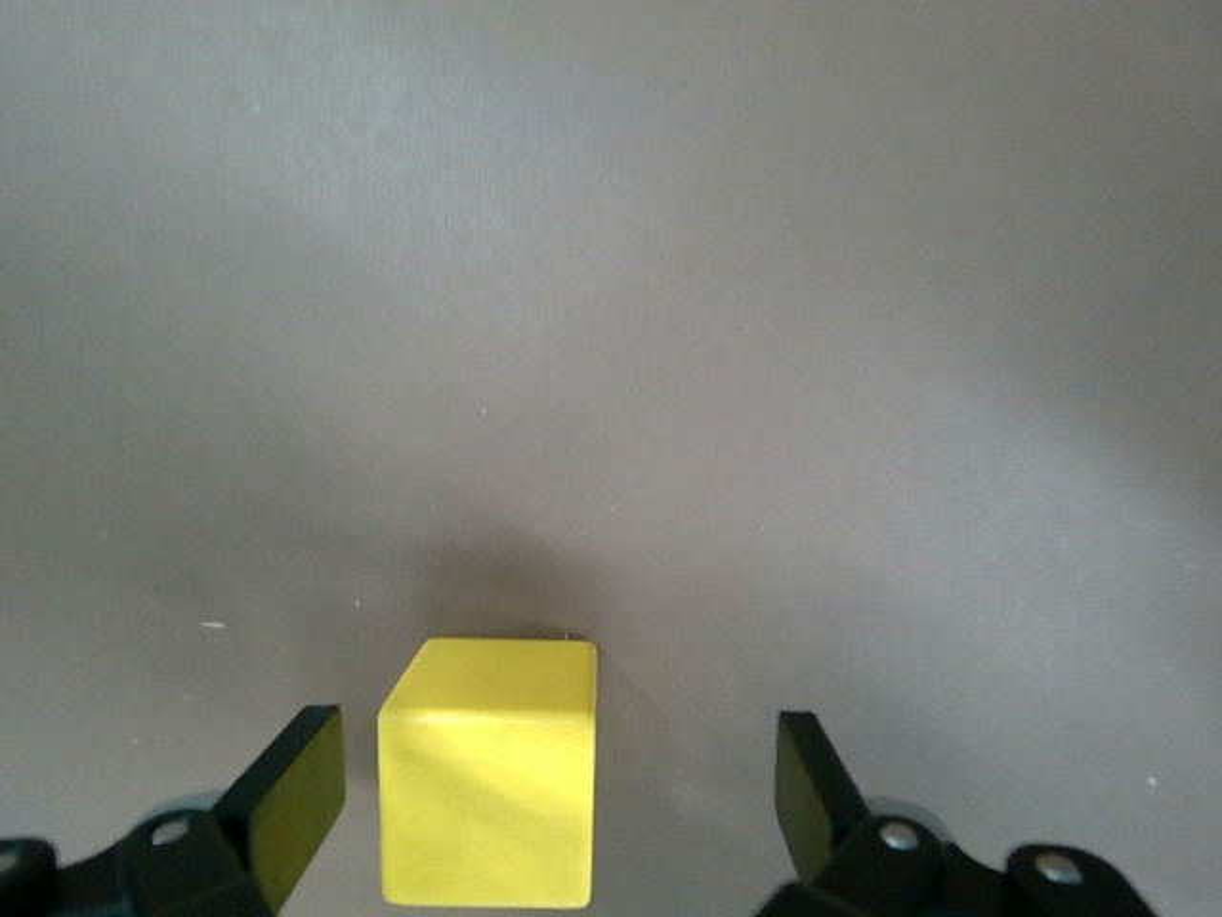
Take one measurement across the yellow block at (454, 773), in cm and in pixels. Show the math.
Physical span ~ 4.8 cm
Endpoints: (379, 773), (594, 773)
Span in the image = 594 - 379 = 215 px
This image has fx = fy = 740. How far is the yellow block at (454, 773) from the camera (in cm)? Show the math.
Depth = focal length * physical span / span in the image = 740 * 4.8 / 215 = 16.5 cm
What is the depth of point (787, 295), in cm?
20.3
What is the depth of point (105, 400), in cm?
20.3
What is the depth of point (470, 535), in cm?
20.8
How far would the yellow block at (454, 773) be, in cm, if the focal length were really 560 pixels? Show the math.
Depth = focal length * physical span / span in the image = 560 * 4.8 / 215 = 12.5 cm
